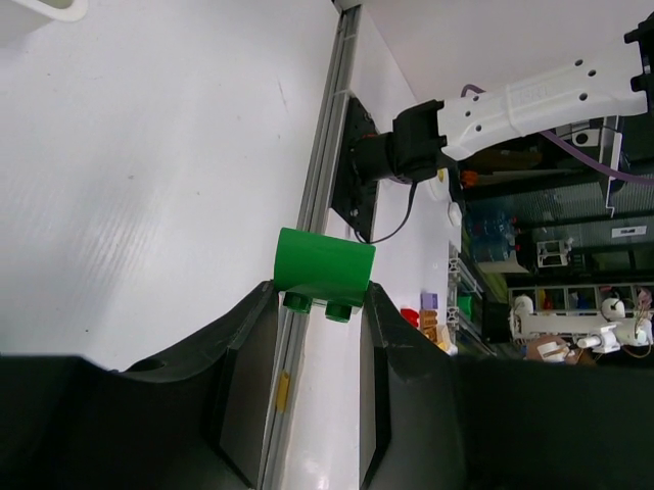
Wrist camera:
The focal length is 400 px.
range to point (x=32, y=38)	9.9 inches
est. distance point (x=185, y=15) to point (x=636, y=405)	16.5 inches
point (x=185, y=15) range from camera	14.0 inches
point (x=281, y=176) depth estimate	17.8 inches
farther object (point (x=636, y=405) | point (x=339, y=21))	Point (x=339, y=21)
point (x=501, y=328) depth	41.5 inches
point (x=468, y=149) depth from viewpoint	18.7 inches
